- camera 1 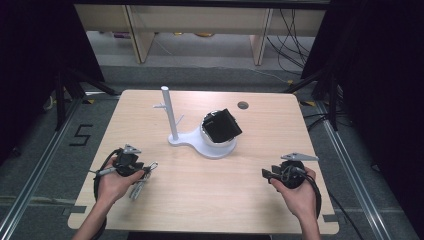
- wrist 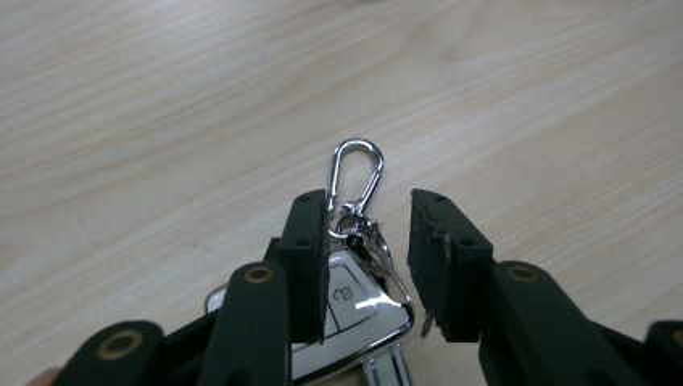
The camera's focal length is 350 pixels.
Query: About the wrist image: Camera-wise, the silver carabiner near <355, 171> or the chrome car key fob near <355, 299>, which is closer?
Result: The chrome car key fob
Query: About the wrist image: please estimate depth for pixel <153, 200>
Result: Approximately 14.9 cm
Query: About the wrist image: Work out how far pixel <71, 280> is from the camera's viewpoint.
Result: Approximately 13.8 cm
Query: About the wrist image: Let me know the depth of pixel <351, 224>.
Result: Approximately 13.9 cm
